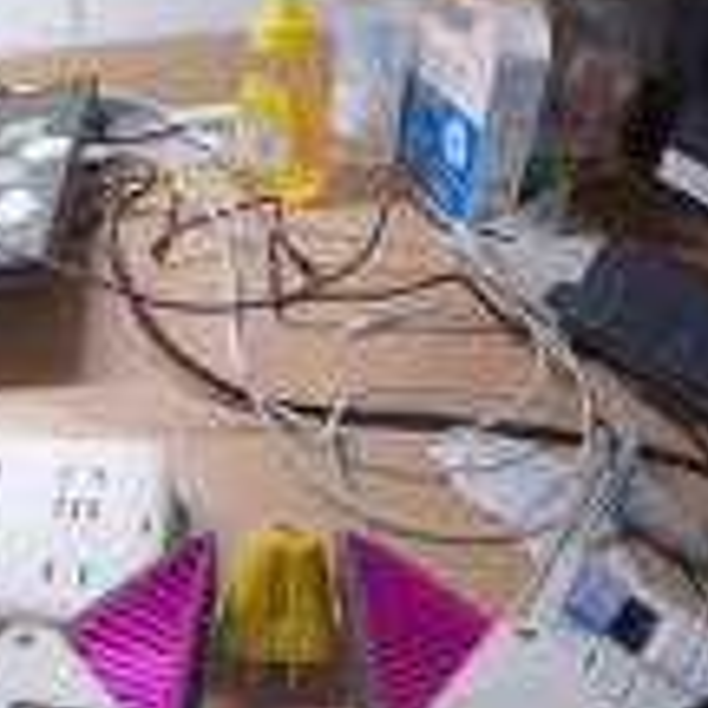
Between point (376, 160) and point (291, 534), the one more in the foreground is point (291, 534).
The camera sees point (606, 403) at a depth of 27 cm.
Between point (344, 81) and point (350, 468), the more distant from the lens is point (344, 81).
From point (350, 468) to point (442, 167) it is 23 cm.
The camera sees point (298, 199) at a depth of 37 cm.
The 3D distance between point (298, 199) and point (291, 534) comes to 26 cm.
